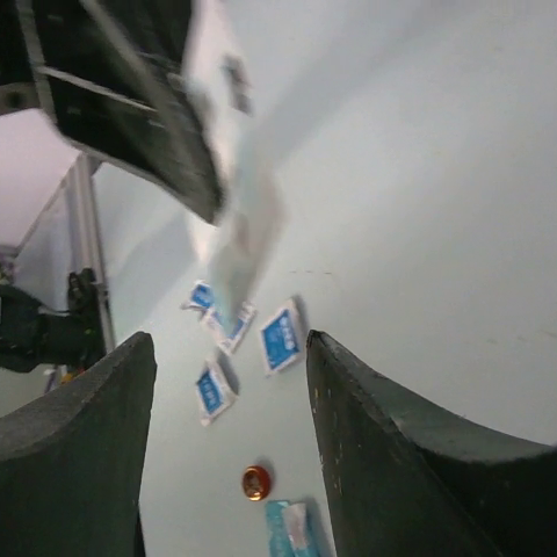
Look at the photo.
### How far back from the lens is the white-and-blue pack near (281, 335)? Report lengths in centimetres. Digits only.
39.7

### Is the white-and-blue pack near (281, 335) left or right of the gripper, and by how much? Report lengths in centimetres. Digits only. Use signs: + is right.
3.9

